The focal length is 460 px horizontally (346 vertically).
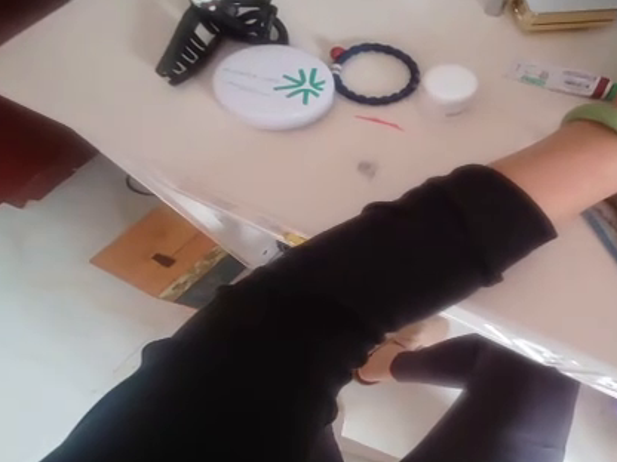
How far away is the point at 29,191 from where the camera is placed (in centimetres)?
109.8

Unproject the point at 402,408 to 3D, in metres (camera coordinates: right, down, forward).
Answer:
(0.185, 0.471, 0.865)

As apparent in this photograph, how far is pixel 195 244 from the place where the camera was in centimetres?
83.9

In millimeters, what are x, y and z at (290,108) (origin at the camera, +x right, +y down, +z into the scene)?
(-8, -100, 304)

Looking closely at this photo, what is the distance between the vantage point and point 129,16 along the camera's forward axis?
0.36 m

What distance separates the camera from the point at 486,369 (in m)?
0.53

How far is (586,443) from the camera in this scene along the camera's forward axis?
0.84 meters

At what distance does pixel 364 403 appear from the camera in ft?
2.87

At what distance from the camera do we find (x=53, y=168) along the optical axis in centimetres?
116.2

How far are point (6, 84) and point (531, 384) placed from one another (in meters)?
0.58

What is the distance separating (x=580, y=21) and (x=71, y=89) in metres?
0.35

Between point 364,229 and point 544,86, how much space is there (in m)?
0.22

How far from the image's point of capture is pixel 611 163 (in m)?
0.22

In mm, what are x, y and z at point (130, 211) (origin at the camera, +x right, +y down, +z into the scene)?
(-406, -57, 1217)

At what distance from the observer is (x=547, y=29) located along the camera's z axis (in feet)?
1.08

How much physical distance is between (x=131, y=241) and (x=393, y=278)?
70.5 cm
